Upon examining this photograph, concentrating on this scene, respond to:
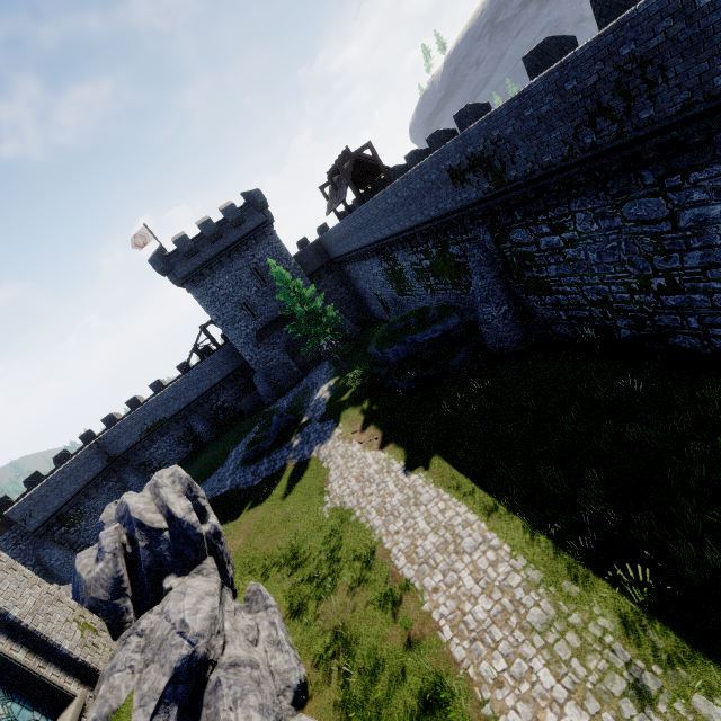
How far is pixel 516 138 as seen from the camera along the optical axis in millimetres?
11945

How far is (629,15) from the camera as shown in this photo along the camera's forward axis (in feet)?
25.8

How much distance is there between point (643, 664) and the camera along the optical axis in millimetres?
7090

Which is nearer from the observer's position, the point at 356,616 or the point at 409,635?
the point at 409,635

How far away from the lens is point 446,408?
1819 cm

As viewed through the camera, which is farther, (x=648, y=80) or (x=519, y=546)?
(x=519, y=546)

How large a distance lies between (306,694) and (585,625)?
7276 millimetres

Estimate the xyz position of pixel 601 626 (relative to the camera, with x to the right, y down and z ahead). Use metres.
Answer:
(5.27, 5.84, 7.90)

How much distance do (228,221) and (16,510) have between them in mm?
30374

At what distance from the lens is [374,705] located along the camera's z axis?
8922mm

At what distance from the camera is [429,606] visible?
408 inches

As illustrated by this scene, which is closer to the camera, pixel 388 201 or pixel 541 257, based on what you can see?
pixel 541 257

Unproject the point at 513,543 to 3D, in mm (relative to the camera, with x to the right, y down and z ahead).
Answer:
(4456, 5344, 10523)

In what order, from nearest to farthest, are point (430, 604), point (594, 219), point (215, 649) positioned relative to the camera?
point (215, 649) → point (430, 604) → point (594, 219)

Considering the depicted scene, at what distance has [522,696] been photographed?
770 centimetres

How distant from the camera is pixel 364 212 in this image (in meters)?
25.0

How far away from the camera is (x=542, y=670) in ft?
25.8

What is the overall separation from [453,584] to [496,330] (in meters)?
12.3

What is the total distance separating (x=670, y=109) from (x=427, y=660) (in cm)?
1455

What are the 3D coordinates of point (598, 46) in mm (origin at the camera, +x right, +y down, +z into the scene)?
(5711, -7520, 8641)

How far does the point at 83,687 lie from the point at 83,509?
32.0 meters

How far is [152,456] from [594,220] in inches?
1664

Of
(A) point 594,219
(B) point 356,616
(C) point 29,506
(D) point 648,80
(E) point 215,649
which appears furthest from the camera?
(C) point 29,506
